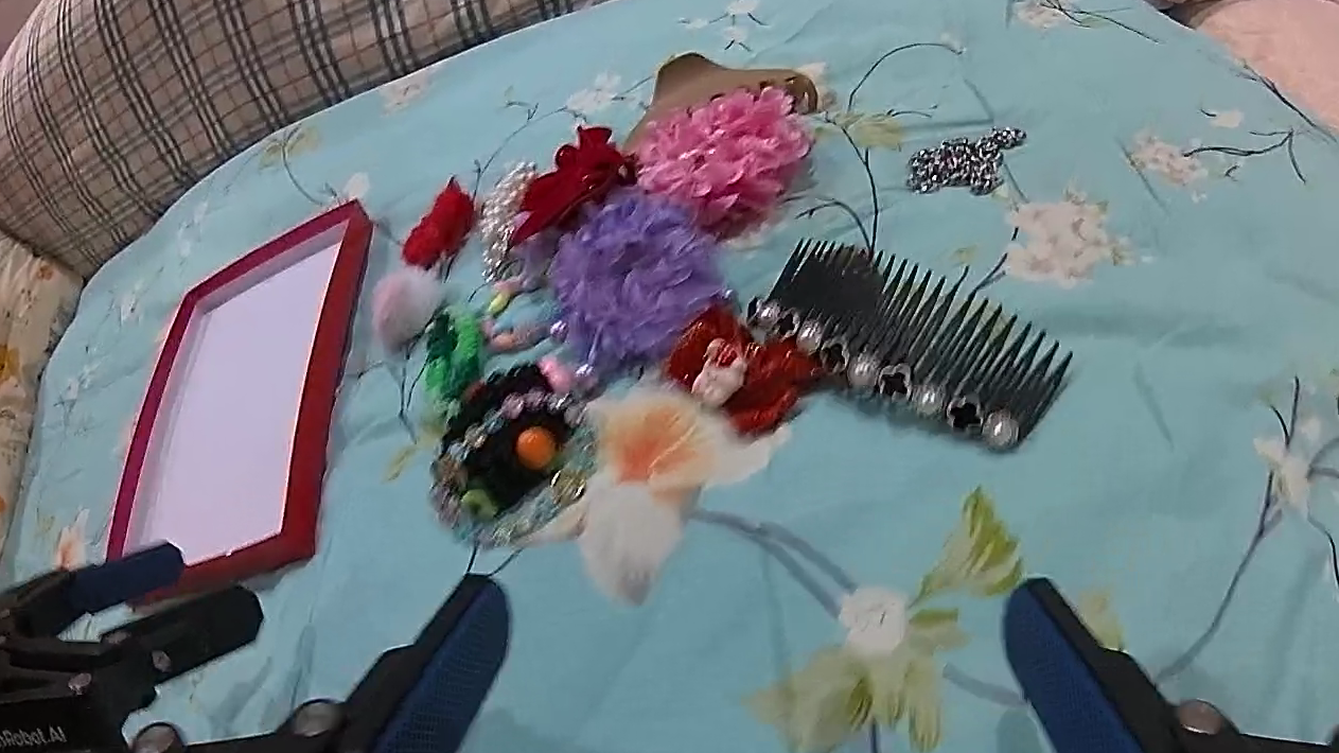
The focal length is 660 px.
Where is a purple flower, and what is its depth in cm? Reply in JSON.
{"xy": [633, 277], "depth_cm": 25.8}
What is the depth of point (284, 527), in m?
0.258
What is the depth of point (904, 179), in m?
0.299
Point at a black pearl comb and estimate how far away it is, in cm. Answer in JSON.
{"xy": [925, 335], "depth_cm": 22.2}
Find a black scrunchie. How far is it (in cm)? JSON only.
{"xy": [511, 457], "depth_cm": 23.3}
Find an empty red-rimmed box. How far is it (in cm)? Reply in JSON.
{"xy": [319, 405], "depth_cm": 31.6}
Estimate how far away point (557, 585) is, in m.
0.200
